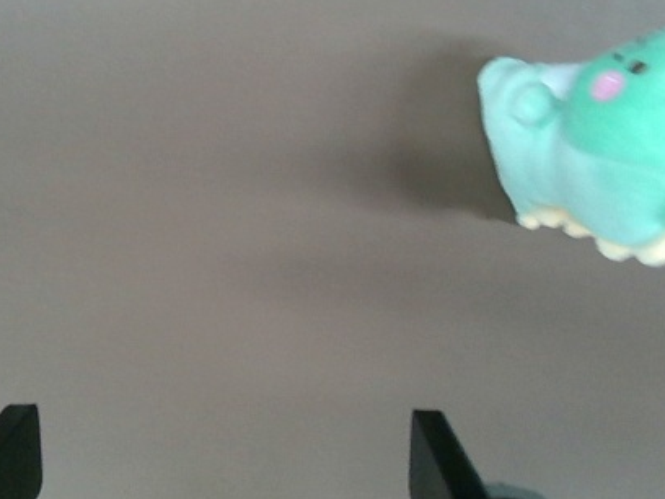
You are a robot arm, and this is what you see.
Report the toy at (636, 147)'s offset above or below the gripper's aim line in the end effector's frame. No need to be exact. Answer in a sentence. The up/down offset of the toy at (636, 147) from the tool axis, in the gripper's frame, is 0.06 m up.
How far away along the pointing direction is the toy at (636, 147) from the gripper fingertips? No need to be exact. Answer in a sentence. Counting only the direction the gripper points, the toy at (636, 147) is ahead of the jaw tips by 0.17 m.
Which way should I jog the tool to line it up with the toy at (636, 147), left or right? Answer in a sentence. To reach the toy at (636, 147), the hand has to go right.
